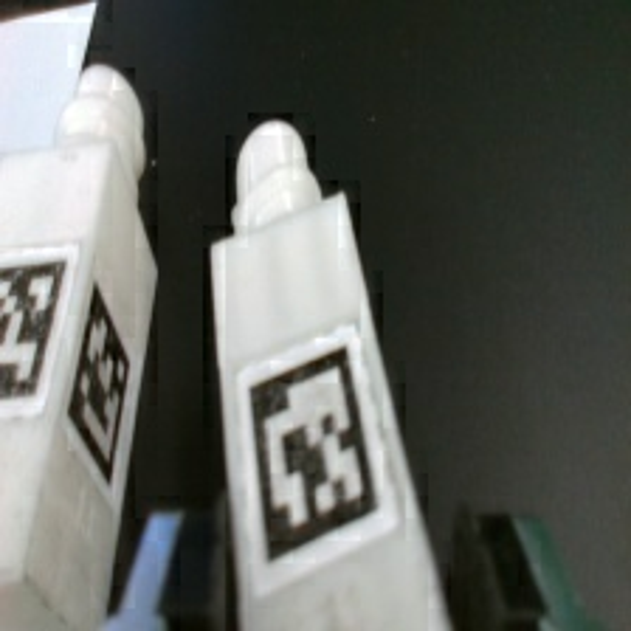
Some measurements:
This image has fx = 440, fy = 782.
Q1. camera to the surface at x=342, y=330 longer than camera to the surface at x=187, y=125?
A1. No.

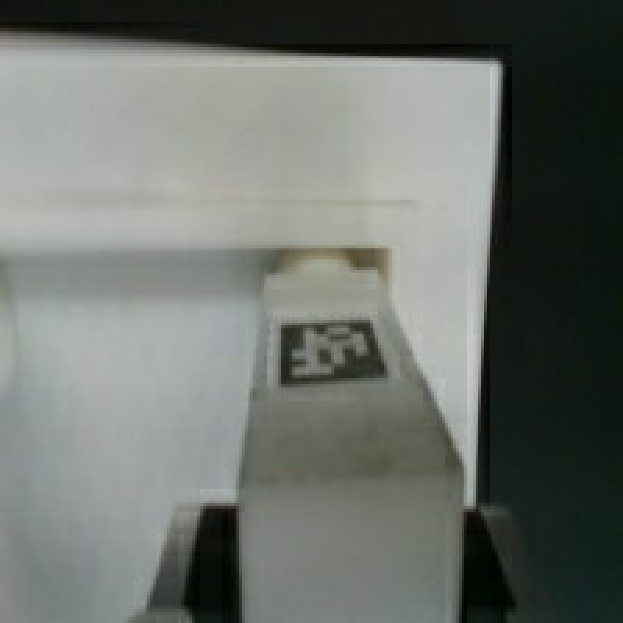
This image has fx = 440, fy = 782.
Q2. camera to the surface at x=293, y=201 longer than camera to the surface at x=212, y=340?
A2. No.

